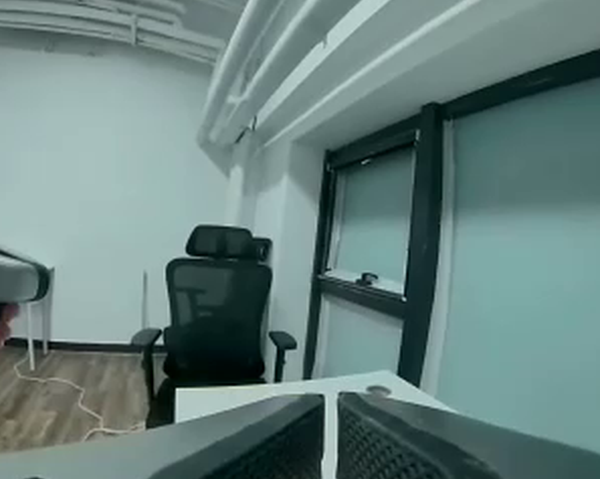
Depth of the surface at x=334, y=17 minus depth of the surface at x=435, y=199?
-0.192m
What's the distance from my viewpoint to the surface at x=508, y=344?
0.888m
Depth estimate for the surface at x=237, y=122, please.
2.192m
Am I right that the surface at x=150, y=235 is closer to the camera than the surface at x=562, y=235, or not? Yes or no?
no
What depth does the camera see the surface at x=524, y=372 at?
0.814m
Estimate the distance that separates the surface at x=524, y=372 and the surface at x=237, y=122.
2.260m
